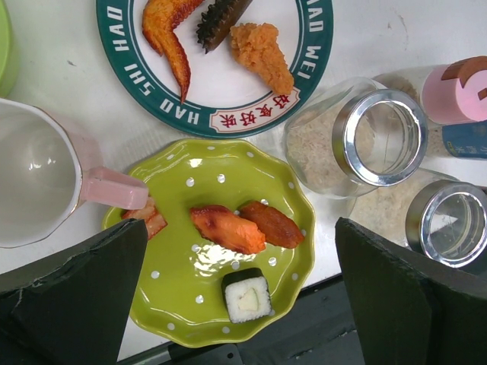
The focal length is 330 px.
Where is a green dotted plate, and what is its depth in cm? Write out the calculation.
Position in the image: (203, 172)
Edges: (221, 140), (222, 342)
Span in pixels = √((222 - 221)² + (342 - 140)²) = 202 px
Actual span ≈ 19.0 cm
Distance = focal length · actual span / span in pixels = 330 · 19.0 / 202 = 31.0 cm
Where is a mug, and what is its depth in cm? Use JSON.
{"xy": [11, 170], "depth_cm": 25.2}
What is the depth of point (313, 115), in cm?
26.0
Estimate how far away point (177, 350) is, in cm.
33.2
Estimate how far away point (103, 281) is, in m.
0.106
